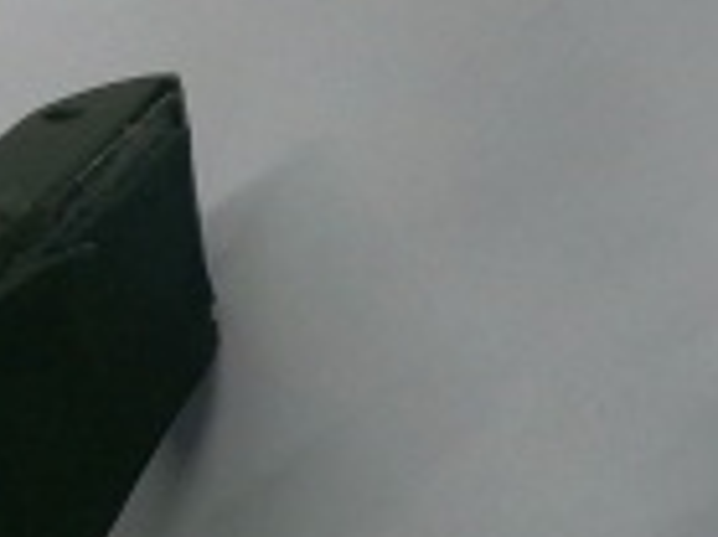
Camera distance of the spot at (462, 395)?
10 cm
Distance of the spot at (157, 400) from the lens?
9 cm
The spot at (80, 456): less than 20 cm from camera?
yes
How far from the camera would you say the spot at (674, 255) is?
10 cm
